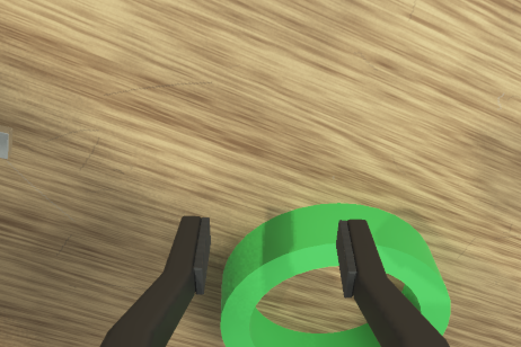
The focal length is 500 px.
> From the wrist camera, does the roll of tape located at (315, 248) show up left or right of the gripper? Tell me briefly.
The roll of tape? right.
